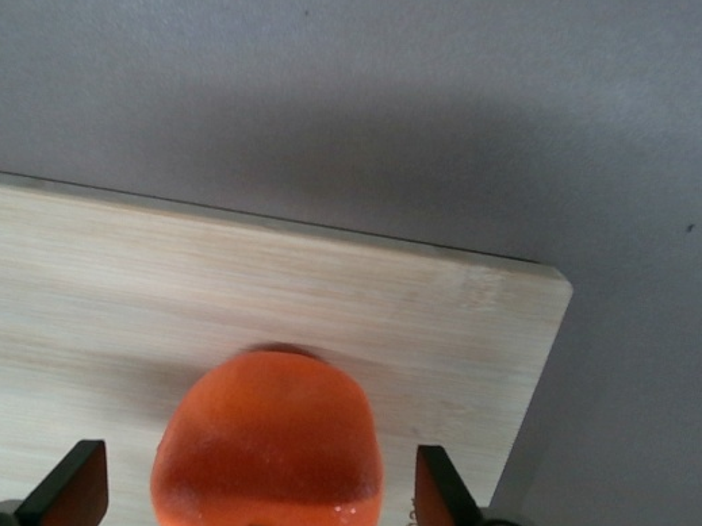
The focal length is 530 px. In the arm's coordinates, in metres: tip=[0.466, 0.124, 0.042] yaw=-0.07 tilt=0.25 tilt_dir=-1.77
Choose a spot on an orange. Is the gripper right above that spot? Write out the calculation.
Orange: at (265, 464)
Going straight down, the gripper lands at: (262, 472)
Offset right in the image ≈ 0.004 m
Offset up in the image ≈ 0.016 m
Image right, in the arm's axes = (cos(yaw), sin(yaw)) = (cos(-0.07), sin(-0.07)) = (0.998, -0.070)
Image up, in the arm's axes = (-sin(yaw), cos(yaw)) = (0.070, 0.998)
Move = offset right * image right + offset up * image up = 0.004 * (0.998, -0.070) + 0.016 * (0.070, 0.998) = (0.005, 0.016) m
New position = tip + move = (0.466, 0.124) + (0.005, 0.016) = (0.471, 0.140) m
Length of the move = sqrt(0.005^2 + 0.016^2) = 0.017 m
Lined up (within 0.02 m)? 0.017 < 0.02, so yes
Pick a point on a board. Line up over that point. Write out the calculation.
Board: at (62, 296)
Going straight down, the gripper lands at: (262, 472)
Offset right in the image ≈ -0.071 m
Offset up in the image ≈ 0.047 m
Image right, in the arm's axes = (cos(yaw), sin(yaw)) = (cos(-0.07), sin(-0.07)) = (0.998, -0.070)
Image up, in the arm's axes = (-sin(yaw), cos(yaw)) = (0.070, 0.998)
Move = offset right * image right + offset up * image up = -0.071 * (0.998, -0.070) + 0.047 * (0.070, 0.998) = (-0.068, 0.052) m
New position = tip + move = (0.466, 0.124) + (-0.068, 0.052) = (0.398, 0.176) m
Length of the move = sqrt((-0.068)^2 + 0.052^2) = 0.086 m
Lined up already (within 0.02 m)? 0.086 >= 0.02, so no
